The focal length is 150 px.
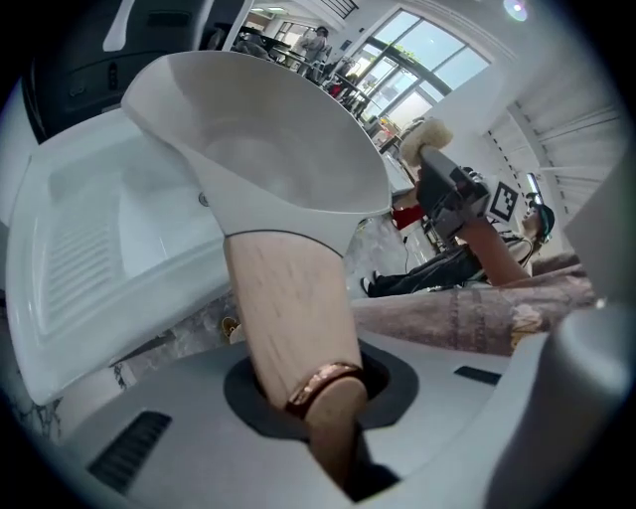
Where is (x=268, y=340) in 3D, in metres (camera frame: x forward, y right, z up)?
(0.049, -0.018, -0.032)

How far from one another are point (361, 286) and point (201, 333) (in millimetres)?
1469

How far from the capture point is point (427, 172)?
19.1 cm

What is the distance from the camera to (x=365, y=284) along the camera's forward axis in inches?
63.87

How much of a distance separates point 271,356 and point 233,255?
4.3 centimetres

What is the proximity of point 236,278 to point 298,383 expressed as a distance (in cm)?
4.8

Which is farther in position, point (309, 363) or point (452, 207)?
point (452, 207)

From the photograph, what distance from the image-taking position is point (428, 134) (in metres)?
0.16

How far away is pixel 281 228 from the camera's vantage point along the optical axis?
65 mm

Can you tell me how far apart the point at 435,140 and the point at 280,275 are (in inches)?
11.17

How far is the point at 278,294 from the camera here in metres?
0.05

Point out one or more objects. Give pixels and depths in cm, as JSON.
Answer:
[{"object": "pale wooden handle", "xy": [289, 308], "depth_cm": 5.4}]

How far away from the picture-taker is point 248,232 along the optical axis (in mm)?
60

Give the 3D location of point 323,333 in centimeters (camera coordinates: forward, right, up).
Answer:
(5.6, 0.2, -3.2)

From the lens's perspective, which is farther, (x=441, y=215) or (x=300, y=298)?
(x=441, y=215)

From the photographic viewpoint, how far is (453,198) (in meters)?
0.18

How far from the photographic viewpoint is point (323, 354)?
5.3cm

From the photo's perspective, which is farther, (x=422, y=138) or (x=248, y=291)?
(x=422, y=138)
